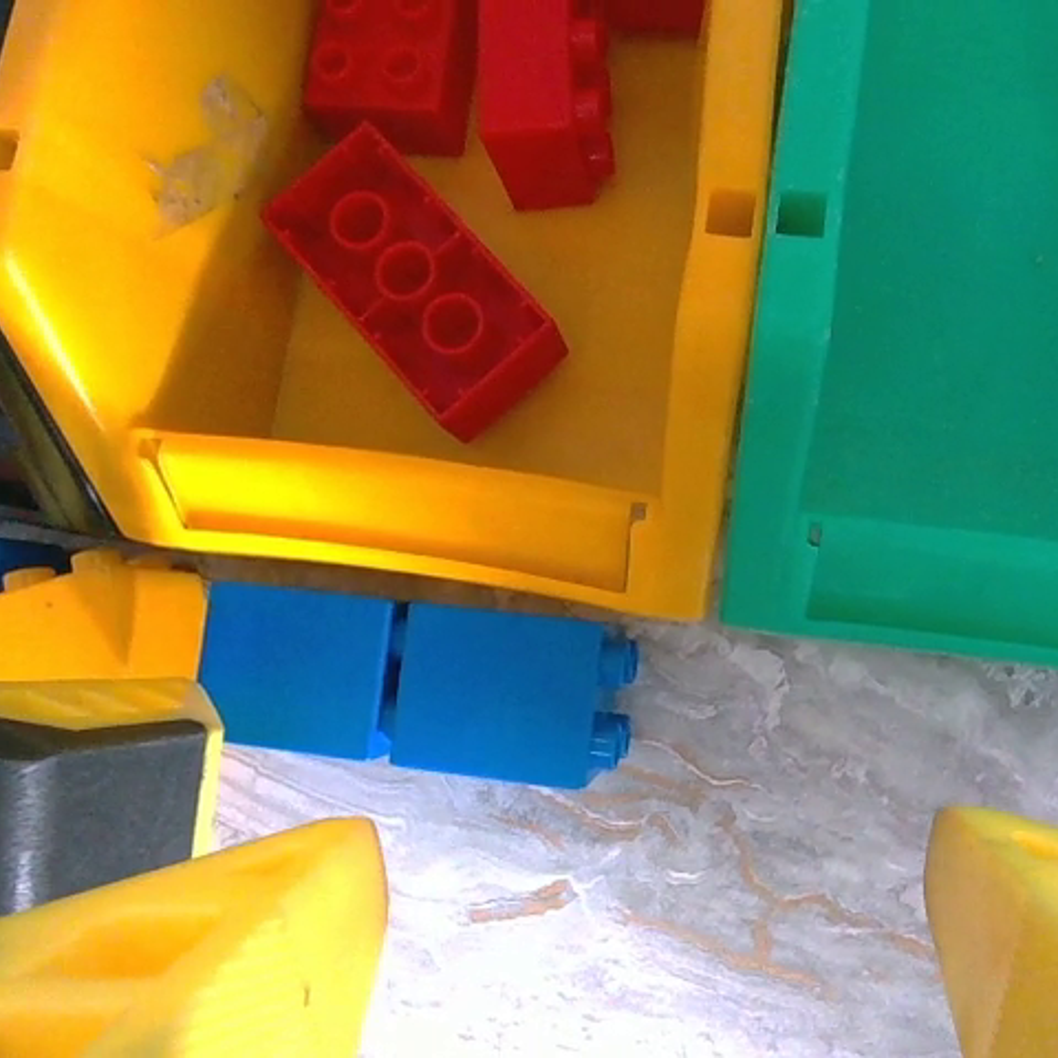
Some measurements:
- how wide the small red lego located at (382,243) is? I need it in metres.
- 0.031 metres
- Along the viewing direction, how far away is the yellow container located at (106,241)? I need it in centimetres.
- Approximately 14.6 centimetres.
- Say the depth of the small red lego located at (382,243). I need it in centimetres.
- Its depth is about 18.2 centimetres.
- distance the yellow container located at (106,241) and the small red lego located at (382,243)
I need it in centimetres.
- Straight line: 5.3 centimetres.
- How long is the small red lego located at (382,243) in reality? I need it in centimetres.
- 6.7 centimetres or so.
